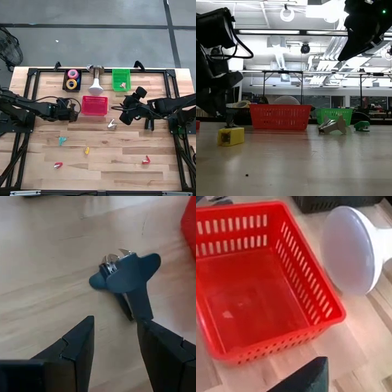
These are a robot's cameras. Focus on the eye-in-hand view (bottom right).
(1) Measure the point at column 285, row 368 to the point at column 266, row 237, straight line. In millimetres, please.
Solution: 150 millimeters
(2) Could you tell me how far apart the point at column 253, row 318 and the point at column 277, row 203 really are? In millimetres, please.
Solution: 122 millimeters
(3) how far away is the point at column 309, row 242 from the camera in this shot
In millimetres, please.
Solution: 388 millimeters
(4) For this image, determine the depth of the point at column 371, row 254. In millimetres, please.
Solution: 280 millimeters
(5) Give me the depth of the point at column 277, row 203. In millimetres, please.
Solution: 329 millimeters
(6) Looking at this photo, what's the depth of the point at column 266, row 237? In millimetres, please.
Solution: 354 millimeters
